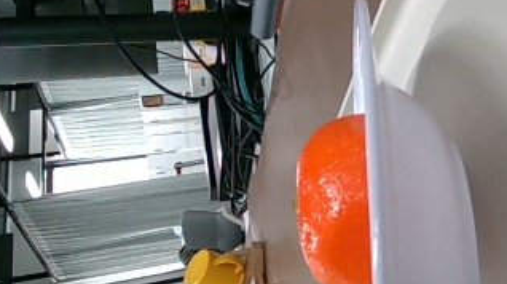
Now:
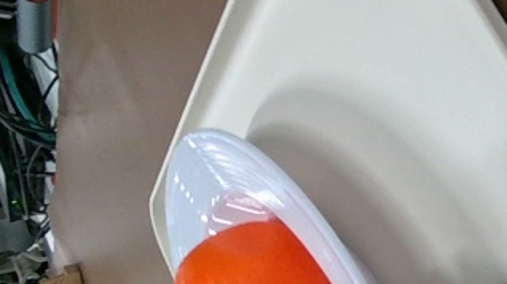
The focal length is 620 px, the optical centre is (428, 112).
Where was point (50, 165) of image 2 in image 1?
[257, 147]
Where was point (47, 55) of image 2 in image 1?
[269, 43]
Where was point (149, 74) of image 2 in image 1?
[342, 37]
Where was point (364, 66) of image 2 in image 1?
out of view
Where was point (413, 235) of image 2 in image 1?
out of view
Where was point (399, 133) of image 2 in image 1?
out of view
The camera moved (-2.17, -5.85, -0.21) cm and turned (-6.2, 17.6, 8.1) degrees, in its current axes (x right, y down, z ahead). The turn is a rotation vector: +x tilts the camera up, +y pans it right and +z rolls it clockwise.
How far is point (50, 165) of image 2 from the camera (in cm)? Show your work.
Match in image 1: (257, 147)
Lens distortion: small
Corrected for the turn = (257, 147) rotated by (6.2, -17.6, -8.1) degrees = (30, 122)
Shift in y = 122 - 165 = -43 px
Pixels from centre = 122 - 112 = 10 px
Depth = (focal length × move down - pixels from centre × move ahead) / shift = (620 × (-5.85) - 10 × (-0.21)) / (-43) = (-3627 - (-2.1)) / (-43) = -3624.9 / (-43) = 84.3 cm
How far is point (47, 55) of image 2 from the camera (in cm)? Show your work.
Match in image 1: (269, 43)
Lens distortion: small
Corrected for the turn = (269, 43) rotated by (6.2, -17.6, -8.1) degrees = (21, 1)
Shift in y = 1 - 55 = -54 px
Pixels from centre = 1 - 112 = -111 px
Depth = (focal length × move down - pixels from centre × move ahead) / shift = (620 × (-5.85) - (-111) × (-0.21)) / (-54) = (-3627 - 23.31) / (-54) = -3650.31 / (-54) = 67.6 cm
